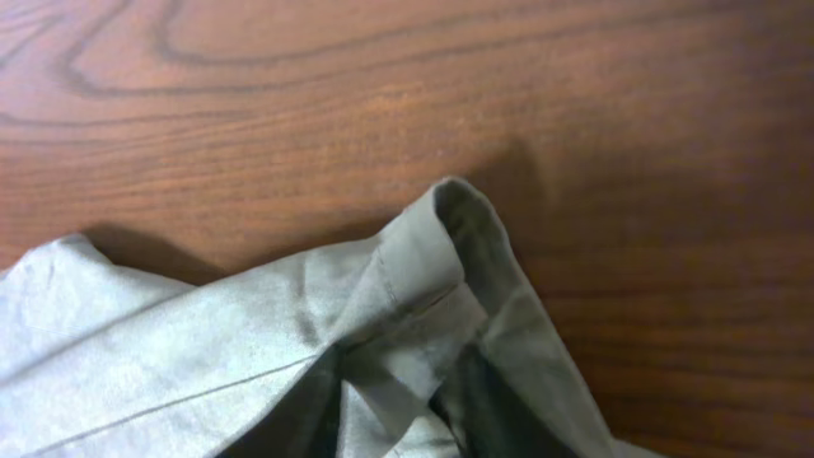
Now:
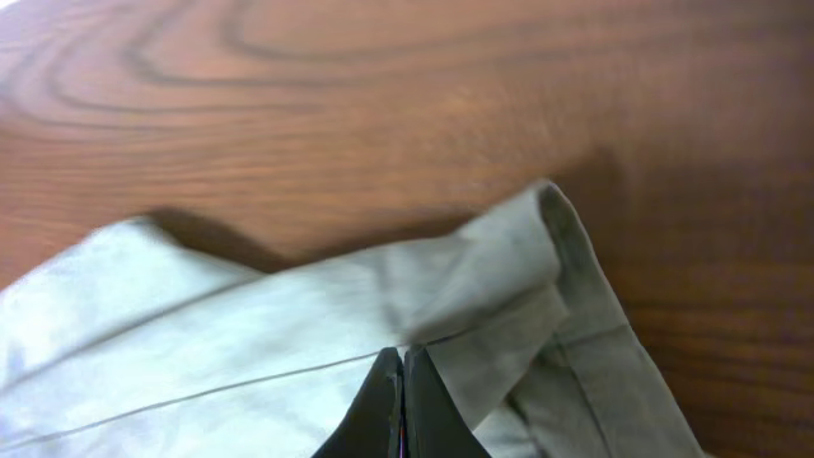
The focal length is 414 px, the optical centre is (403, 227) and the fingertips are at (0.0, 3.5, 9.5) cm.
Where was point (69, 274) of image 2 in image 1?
[2, 299]
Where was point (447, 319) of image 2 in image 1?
[356, 325]
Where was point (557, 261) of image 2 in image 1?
[458, 259]
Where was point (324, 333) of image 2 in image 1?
[244, 346]
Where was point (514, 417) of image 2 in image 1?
[436, 420]
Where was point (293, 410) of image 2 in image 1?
[219, 428]
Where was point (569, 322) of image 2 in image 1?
[487, 318]
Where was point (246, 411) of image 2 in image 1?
[173, 432]
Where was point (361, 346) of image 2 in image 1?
[280, 357]
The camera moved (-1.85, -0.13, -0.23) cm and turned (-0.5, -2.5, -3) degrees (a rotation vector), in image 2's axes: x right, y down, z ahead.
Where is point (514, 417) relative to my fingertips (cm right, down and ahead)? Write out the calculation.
Match in image 1: (436, 420)
Lens distortion: small
With the camera's turn undone = (436, 420) rotated by (0.5, 2.5, 3) degrees = (444, 418)
Shift in x = 444 − 514 = -70 px
Pixels from centre = 444 − 403 = 41 px
Depth = (focal length × move right − pixels from centre × move ahead) ÷ shift = (414 × (-1.85) − 41 × (-0.23)) ÷ (-70) = (-765.9 − (-9.43)) ÷ (-70) = -756.47 ÷ (-70) = 10.8 cm
Right of the camera = (x − centre x) × depth ÷ focal length = (514 − 403) × 10.8 ÷ 414 = 2.9 cm
Down from the camera = (y − centre y) × depth ÷ focal length = (417 − 227) × 10.8 ÷ 414 = 5.0 cm
Offset = (right, down, depth) − fingertips = (2.9, 5.0, 10.8) − (0.0, 3.5, 9.5) = (2.9, 1.5, 1.3) cm
Would the fingertips close on that exact spot? no
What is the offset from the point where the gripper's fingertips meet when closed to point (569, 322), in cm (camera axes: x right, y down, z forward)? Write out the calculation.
Match in image 1: (487, 318)
Lens distortion: small
With the camera's turn undone = (487, 318) rotated by (0.5, 2.5, 3) degrees = (501, 320)
Shift in x = 501 − 569 = -68 px
Pixels from centre = 501 − 403 = 98 px
Depth = (focal length × move right − pixels from centre × move ahead) ÷ shift = (414 × (-1.85) − 98 × (-0.23)) ÷ (-68) = (-765.9 − (-22.54)) ÷ (-68) = -743.36 ÷ (-68) = 10.9 cm
Right of the camera = (x − centre x) × depth ÷ focal length = (569 − 403) × 10.9 ÷ 414 = 4.4 cm
Down from the camera = (y − centre y) × depth ÷ focal length = (322 − 227) × 10.9 ÷ 414 = 2.5 cm
Offset = (right, down, depth) − fingertips = (4.4, 2.5, 10.9) − (0.0, 3.5, 9.5) = (4.4, -1.0, 1.4) cm
Would the fingertips close on that exact spot? no
